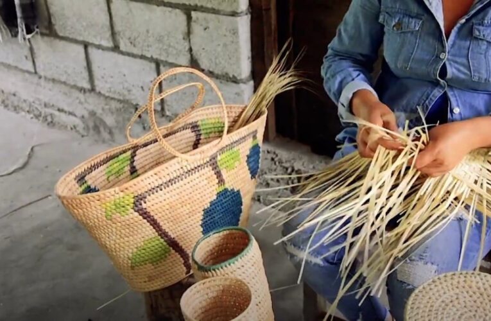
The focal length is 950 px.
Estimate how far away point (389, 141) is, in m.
1.799
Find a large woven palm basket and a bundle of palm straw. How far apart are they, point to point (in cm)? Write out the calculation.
Large woven palm basket: at (167, 189), depth ≈ 192.6 cm
Bundle of palm straw: at (272, 86), depth ≈ 223.2 cm
Offset in the image plane ≈ 31.9 cm
Depth offset = 223.2 − 192.6 = 30.6 cm
Distance = √(offset in the image plane² + depth offset²) = √(31.9² + 30.6²) = 44.2 cm
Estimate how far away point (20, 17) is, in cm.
330.8
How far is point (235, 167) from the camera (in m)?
2.054
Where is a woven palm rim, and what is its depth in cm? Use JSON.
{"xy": [225, 262], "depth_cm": 183.8}
